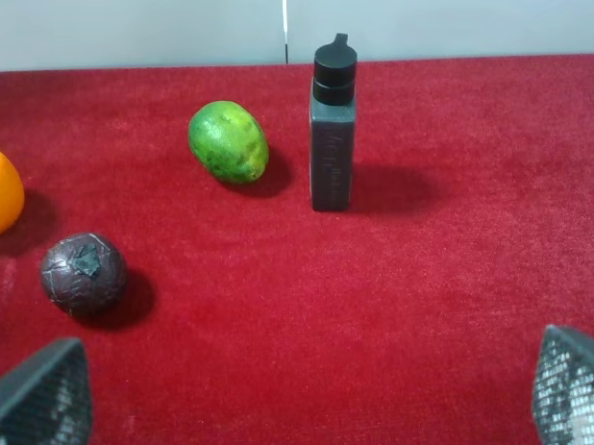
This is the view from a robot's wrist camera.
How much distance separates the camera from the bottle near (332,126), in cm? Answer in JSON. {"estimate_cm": 44.1}
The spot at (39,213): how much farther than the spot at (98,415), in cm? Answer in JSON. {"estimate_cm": 12.0}
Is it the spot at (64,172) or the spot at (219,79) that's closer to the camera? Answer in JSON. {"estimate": "spot at (64,172)"}
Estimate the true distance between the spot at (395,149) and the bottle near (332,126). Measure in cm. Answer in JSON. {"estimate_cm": 14.0}
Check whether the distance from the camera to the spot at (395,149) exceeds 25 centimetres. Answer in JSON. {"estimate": true}
